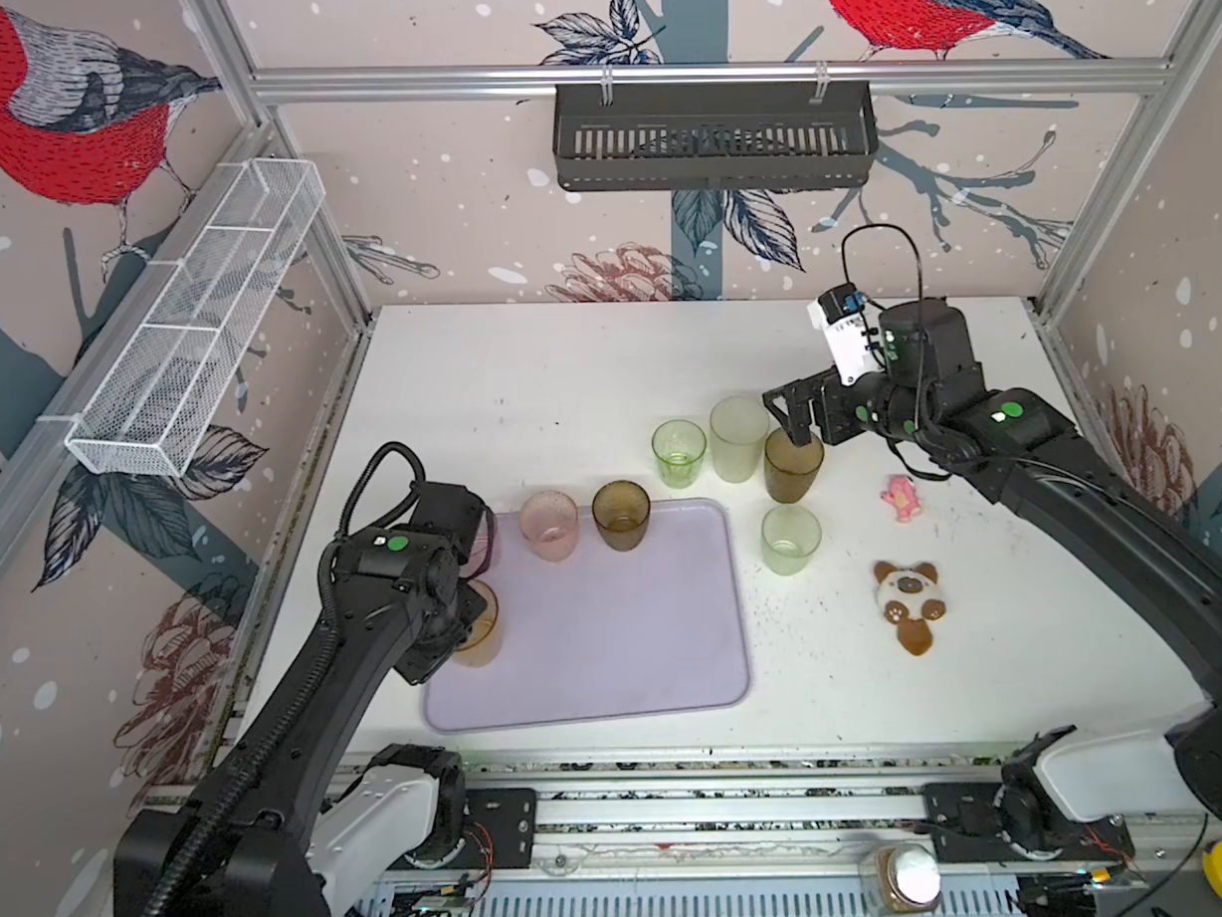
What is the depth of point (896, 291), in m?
1.25
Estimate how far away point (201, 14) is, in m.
0.85
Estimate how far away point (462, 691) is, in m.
0.83
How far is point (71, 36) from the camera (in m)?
0.70
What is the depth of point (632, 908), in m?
0.70
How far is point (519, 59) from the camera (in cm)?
94.5
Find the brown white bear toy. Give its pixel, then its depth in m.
(912, 597), 0.876 m
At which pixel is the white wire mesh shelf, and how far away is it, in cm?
(169, 369), 74.4 cm
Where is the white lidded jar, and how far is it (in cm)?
(910, 871), 62.4 cm
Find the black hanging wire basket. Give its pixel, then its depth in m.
(607, 135), 0.953 m
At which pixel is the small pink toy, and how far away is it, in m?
(900, 492), 0.975 m
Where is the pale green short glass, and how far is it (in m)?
(789, 534), 0.941 m
